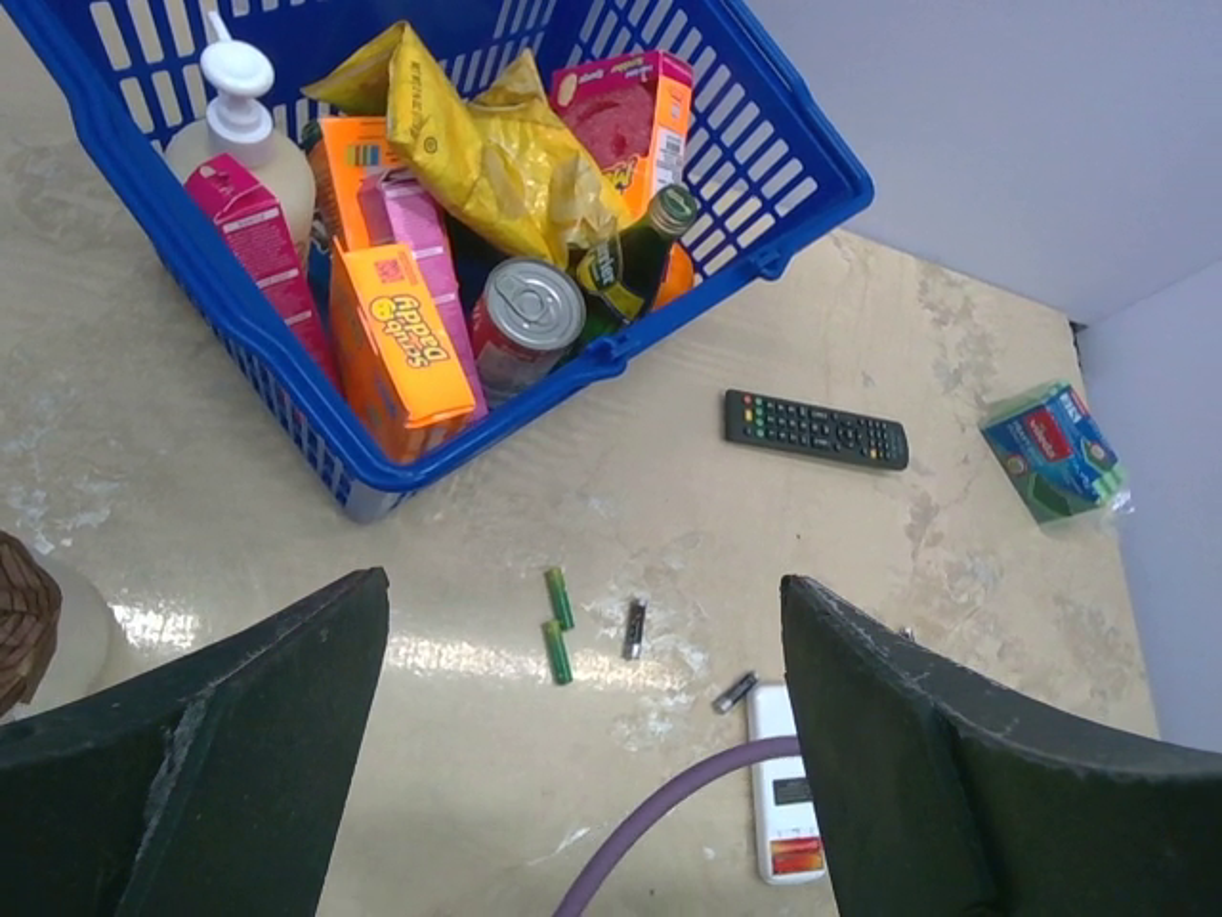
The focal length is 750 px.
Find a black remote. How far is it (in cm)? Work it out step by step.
Position in the image: (766, 421)
Edge pixels: (811, 455), (820, 408)
Size in pixels = sqrt((820 - 811)^2 + (455 - 408)^2) = 48 px
True size: about 4.4 cm
Distance from the camera = focal length * true size / size in pixels = 750 * 4.4 / 48 = 68.8 cm
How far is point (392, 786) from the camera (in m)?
0.444
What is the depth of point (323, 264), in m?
0.498
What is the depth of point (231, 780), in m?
0.087
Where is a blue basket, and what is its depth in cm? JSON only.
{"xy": [774, 176], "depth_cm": 52.7}
